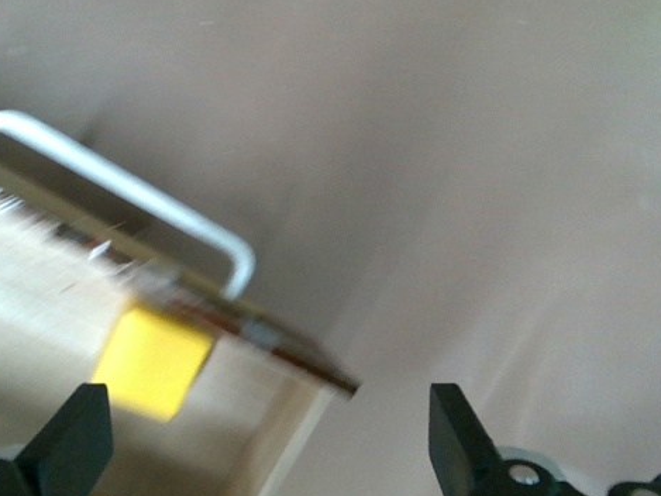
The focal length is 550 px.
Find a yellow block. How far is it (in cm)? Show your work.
Position in the image: (150, 364)
Edges: (107, 343), (191, 384)
Size in the image = √((191 − 107)² + (384 − 343)²) = 93 px
Real size ≈ 5.1 cm
Distance from the camera = focal length × real size / size in the image = 550 × 5.1 / 93 = 30.2 cm
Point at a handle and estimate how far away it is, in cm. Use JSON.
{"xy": [21, 127], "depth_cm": 29.5}
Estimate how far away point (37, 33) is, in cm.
41.5
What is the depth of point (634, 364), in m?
0.585
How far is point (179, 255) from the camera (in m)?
0.464
